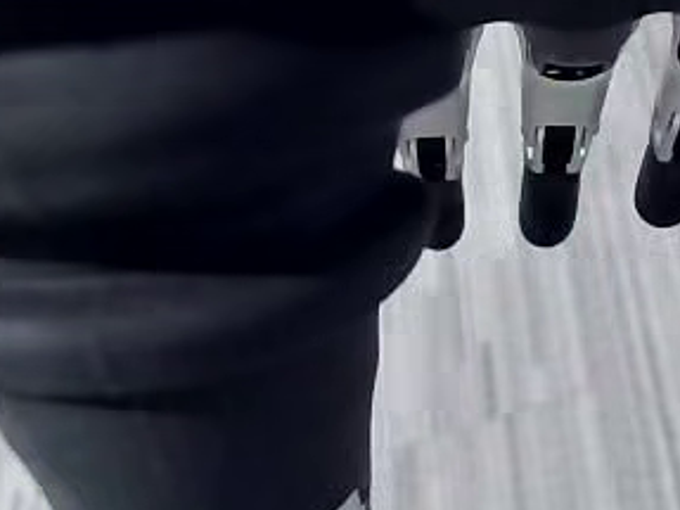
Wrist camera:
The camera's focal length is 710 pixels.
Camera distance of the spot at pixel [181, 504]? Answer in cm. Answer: Around 6.0 centimetres.
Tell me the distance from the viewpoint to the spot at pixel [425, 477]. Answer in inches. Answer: Depth: 29.9 inches.
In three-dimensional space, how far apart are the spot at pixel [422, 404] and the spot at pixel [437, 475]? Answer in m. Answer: 0.094 metres or so.
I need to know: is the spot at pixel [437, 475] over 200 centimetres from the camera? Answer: no
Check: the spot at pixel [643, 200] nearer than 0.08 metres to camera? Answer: no
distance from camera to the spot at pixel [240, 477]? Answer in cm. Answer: The camera is 5.9 centimetres from the spot at pixel [240, 477].
